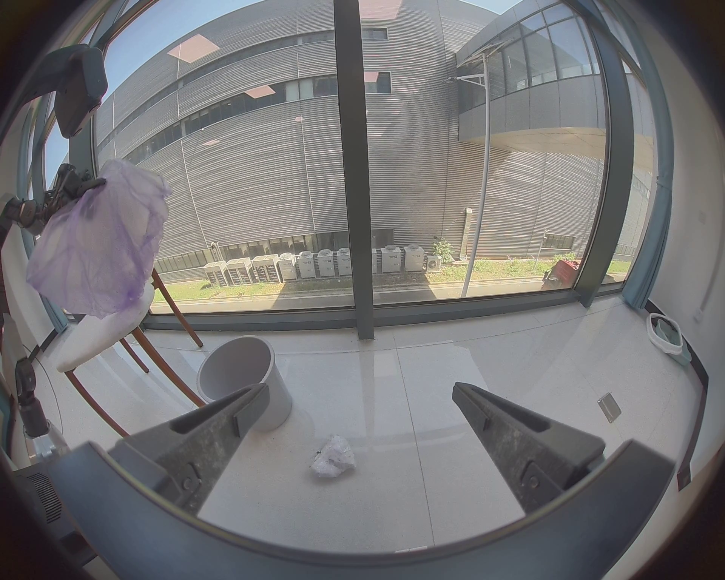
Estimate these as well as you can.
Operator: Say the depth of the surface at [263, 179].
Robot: Its depth is about 24.3 in.
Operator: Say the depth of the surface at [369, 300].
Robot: Its depth is about 27.1 in.
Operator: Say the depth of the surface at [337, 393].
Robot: Its depth is about 23.8 in.
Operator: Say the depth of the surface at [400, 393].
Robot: Its depth is about 23.2 in.
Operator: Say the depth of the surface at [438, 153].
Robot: Its depth is about 22.9 in.
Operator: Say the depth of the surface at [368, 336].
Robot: Its depth is about 31.1 in.
